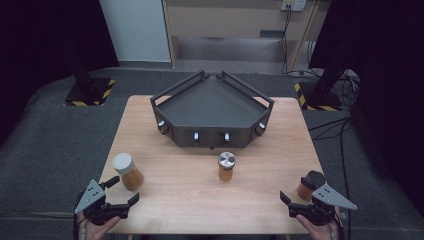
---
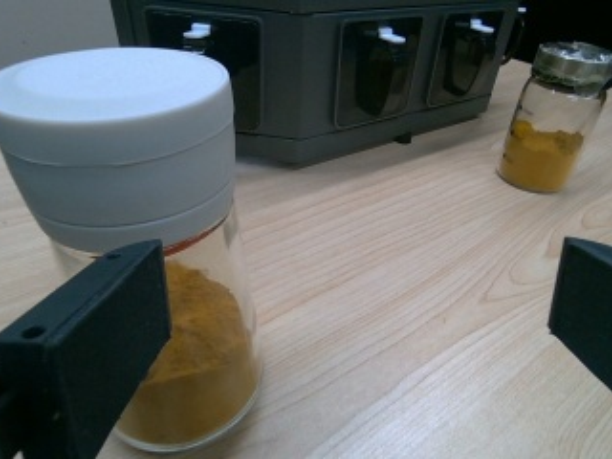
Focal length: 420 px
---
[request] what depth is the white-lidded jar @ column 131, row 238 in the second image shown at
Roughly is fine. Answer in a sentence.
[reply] It's roughly 11 cm from the lens.
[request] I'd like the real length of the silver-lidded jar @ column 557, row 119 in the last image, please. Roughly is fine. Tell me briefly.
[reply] Probably 11 cm.
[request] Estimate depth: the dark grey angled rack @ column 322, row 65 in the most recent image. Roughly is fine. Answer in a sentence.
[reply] Its depth is about 32 cm.
